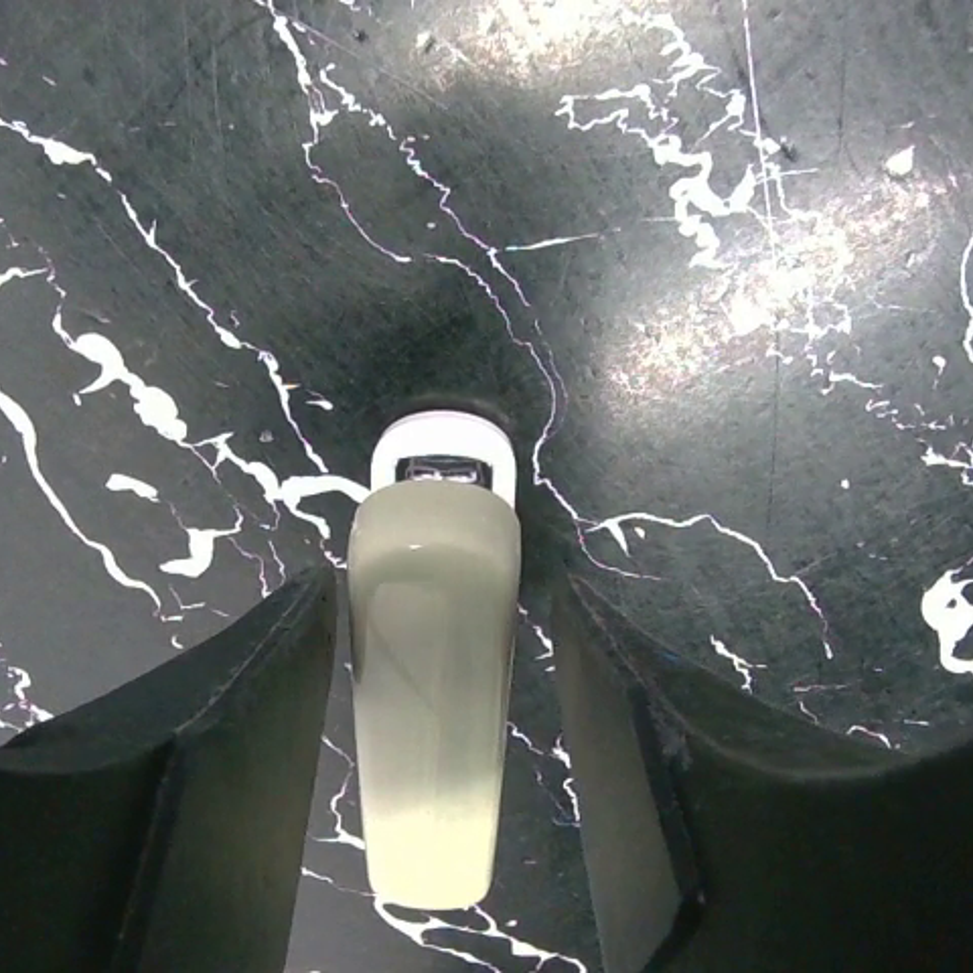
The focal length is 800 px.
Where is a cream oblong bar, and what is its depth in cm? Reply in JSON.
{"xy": [432, 542], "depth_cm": 12.1}
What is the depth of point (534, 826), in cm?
21.2
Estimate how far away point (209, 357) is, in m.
0.163
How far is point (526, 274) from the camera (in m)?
0.154
